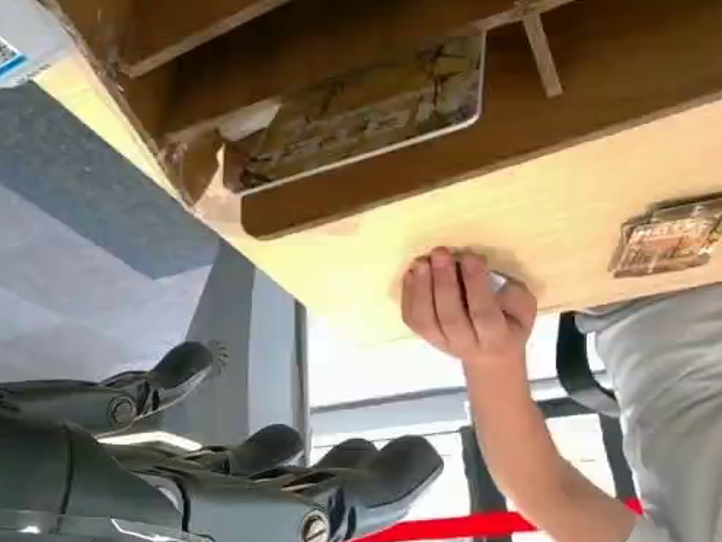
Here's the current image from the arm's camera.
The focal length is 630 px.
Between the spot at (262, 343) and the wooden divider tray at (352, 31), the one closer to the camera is the wooden divider tray at (352, 31).
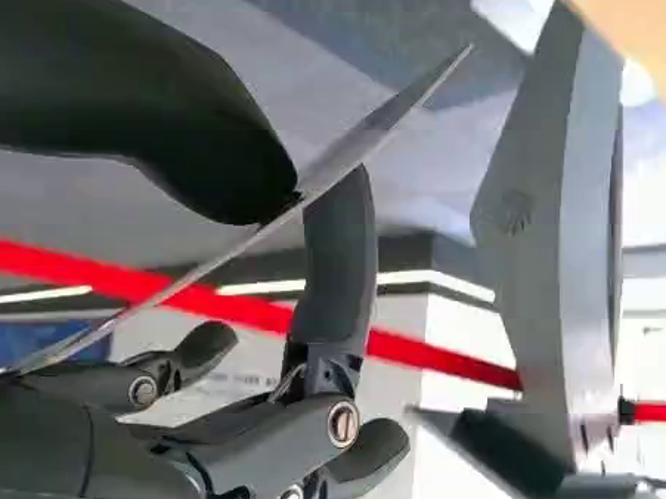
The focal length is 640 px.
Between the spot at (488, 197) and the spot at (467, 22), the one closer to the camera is the spot at (488, 197).
